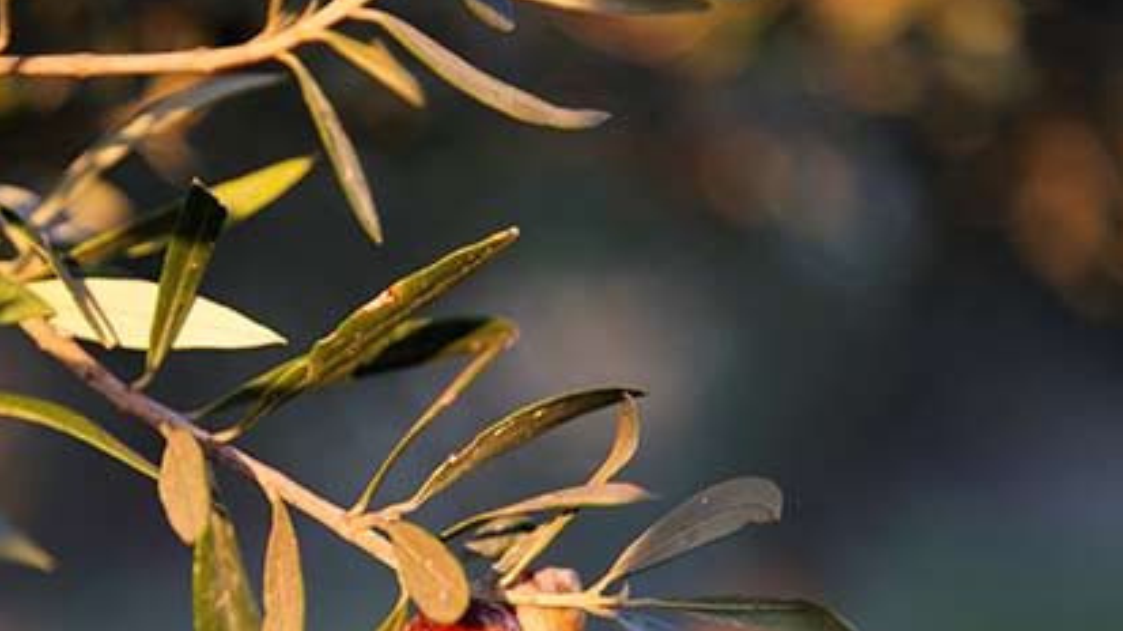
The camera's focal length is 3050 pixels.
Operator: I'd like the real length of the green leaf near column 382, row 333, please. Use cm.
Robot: around 5.0 cm
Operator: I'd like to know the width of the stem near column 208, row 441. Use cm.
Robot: I'd say 0.3 cm.
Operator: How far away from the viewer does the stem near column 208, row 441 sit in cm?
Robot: I'd estimate 43.1 cm.
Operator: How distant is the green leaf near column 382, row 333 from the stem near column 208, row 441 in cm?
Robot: It's about 3.0 cm.
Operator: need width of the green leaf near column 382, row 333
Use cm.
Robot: That'd be about 1.0 cm.
